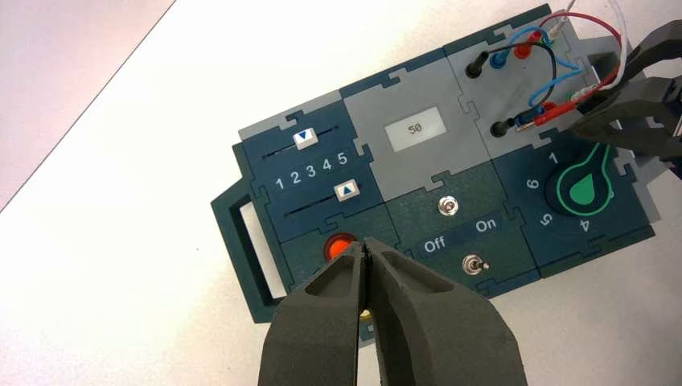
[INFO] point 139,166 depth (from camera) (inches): 16.3
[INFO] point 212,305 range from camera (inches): 16.0
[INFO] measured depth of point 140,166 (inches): 16.3
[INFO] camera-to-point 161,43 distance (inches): 16.5
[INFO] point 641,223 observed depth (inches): 11.8
